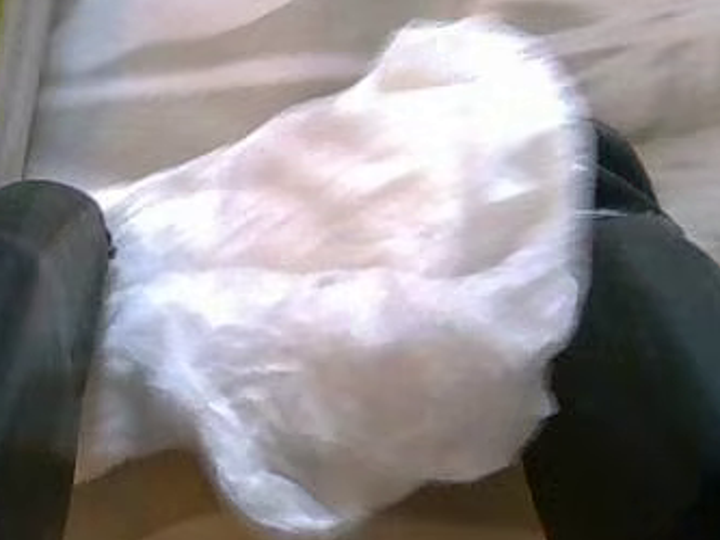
How far is the surface at (113, 221) from where the picture was taken?
(A) 6 centimeters
(B) 15 centimeters
(C) 24 centimeters
(D) 10 centimeters
Answer: D
What's the distance to the surface at (463, 262) from the camera position?
(A) 4 centimeters
(B) 2 centimeters
(C) 7 centimeters
(D) 3 centimeters
Answer: C
Which lies at a shorter distance from the camera: the surface at (641, 325) or the surface at (452, 33)?
(A) the surface at (452, 33)
(B) the surface at (641, 325)
Answer: B
